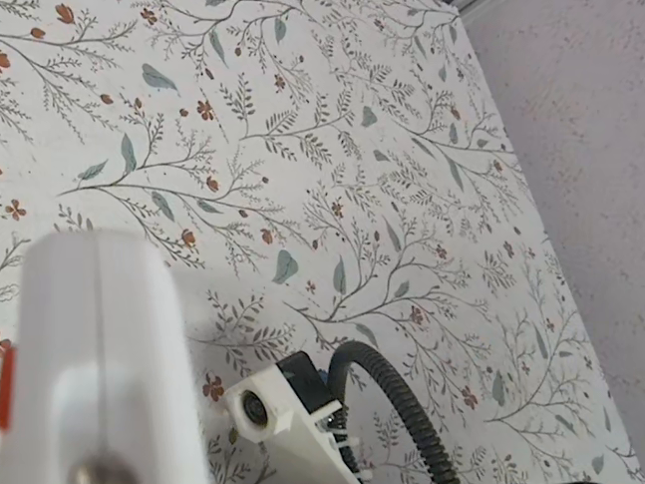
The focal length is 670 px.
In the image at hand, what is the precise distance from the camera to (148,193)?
433 mm

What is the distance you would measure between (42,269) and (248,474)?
1.222 feet

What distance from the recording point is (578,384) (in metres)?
0.79

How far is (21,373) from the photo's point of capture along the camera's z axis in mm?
62

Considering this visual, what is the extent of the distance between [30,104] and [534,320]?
1.834 feet

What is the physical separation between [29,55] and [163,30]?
0.13m

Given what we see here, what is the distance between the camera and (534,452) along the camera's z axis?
0.67m

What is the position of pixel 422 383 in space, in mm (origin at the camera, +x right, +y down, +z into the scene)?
(68, 105, 587)

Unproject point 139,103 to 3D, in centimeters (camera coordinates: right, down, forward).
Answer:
(-12.8, -9.1, 45.5)

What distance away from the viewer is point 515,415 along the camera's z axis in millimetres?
676

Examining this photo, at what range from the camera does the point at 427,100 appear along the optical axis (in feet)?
2.59

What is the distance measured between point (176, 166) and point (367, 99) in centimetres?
28.3

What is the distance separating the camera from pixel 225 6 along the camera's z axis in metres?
0.58

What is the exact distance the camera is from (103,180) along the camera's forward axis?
1.334 ft

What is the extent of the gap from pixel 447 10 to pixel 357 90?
29.6 cm

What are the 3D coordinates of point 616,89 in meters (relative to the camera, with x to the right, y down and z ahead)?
(0.303, -0.161, 0.900)

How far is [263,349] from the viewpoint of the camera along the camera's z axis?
46.3 centimetres

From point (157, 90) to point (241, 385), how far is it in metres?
0.22
